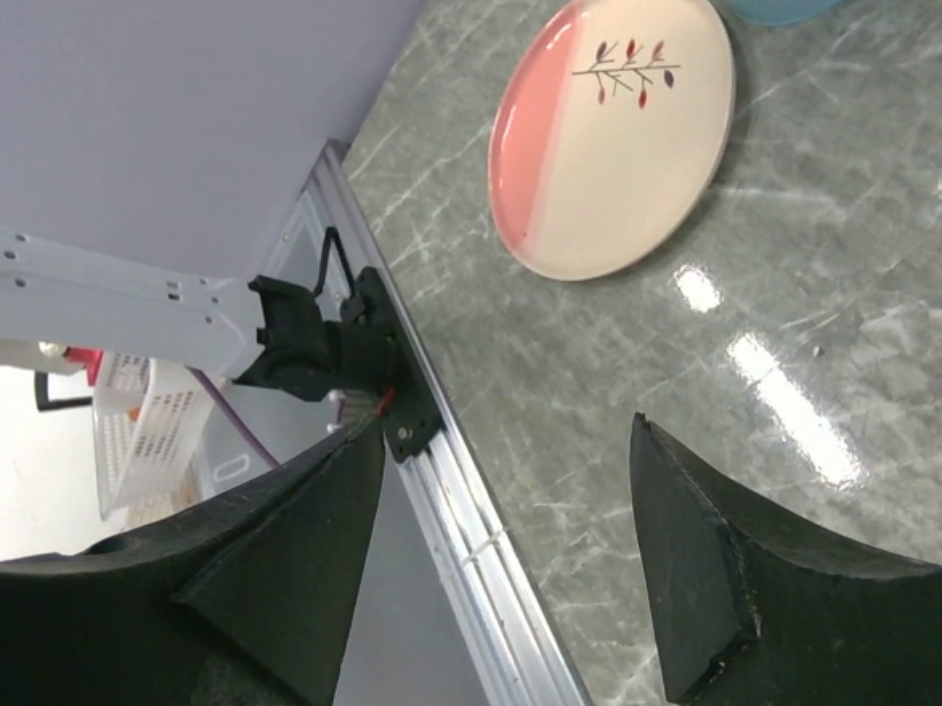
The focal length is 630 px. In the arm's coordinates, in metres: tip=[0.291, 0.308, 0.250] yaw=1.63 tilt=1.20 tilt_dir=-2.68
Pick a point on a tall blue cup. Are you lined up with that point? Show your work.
Tall blue cup: at (808, 0)
Spot straight below the gripper: (854, 442)
Gap right in the picture ≈ 0.000 m
Gap up in the picture ≈ 0.233 m
Picture right, in the arm's axes = (cos(yaw), sin(yaw)) = (cos(1.63), sin(1.63)) = (-0.059, 0.998)
Picture up, in the arm's axes = (-sin(yaw), cos(yaw)) = (-0.998, -0.059)
Move = gap right * picture right + gap up * picture up = 0.000 * (-0.059, 0.998) + 0.233 * (-0.998, -0.059) = (-0.233, -0.014) m
Target = tip + move = (0.291, 0.308) + (-0.233, -0.014) = (0.058, 0.294) m
Distance to move = sqrt((-0.233)^2 + (-0.014)^2) = 0.233 m
Lined up (within 0.02 m)? 0.233 >= 0.02, so no
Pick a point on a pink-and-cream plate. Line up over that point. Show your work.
Pink-and-cream plate: at (612, 125)
Spot straight below the gripper: (854, 442)
Gap right in the picture ≈ -0.136 m
Gap up in the picture ≈ 0.214 m
Picture right, in the arm's axes = (cos(yaw), sin(yaw)) = (cos(1.63), sin(1.63)) = (-0.059, 0.998)
Picture up, in the arm's axes = (-sin(yaw), cos(yaw)) = (-0.998, -0.059)
Move = gap right * picture right + gap up * picture up = -0.136 * (-0.059, 0.998) + 0.214 * (-0.998, -0.059) = (-0.206, -0.148) m
Target = tip + move = (0.291, 0.308) + (-0.206, -0.148) = (0.085, 0.160) m
Distance to move = sqrt((-0.206)^2 + (-0.148)^2) = 0.254 m
Already lined up (within 0.02 m)? 0.254 >= 0.02, so no
